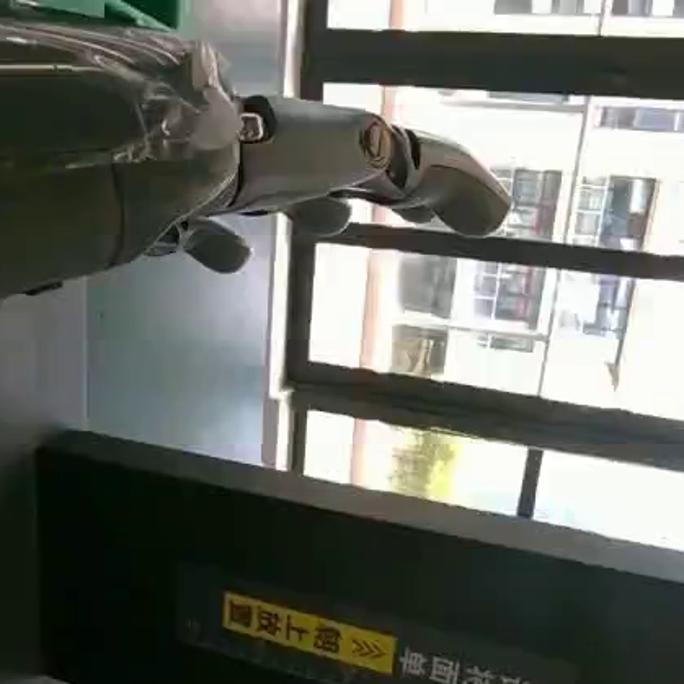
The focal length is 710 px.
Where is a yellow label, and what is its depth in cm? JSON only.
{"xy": [257, 619], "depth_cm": 34.8}
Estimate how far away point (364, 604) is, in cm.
32.6
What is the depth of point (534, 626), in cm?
30.0
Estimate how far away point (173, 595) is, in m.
0.36
